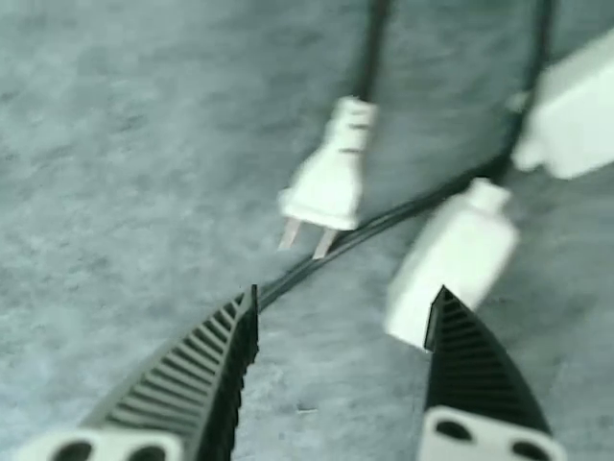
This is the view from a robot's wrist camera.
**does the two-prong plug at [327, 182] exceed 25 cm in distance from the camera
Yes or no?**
No

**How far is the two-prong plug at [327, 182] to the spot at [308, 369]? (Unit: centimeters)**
Approximately 9.1 cm

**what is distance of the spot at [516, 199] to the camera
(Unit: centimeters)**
Approximately 15.6 cm

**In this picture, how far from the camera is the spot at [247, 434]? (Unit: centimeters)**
Approximately 20.6 cm

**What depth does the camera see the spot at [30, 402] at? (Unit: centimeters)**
Approximately 18.3 cm

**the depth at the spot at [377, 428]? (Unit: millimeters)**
Approximately 211 mm

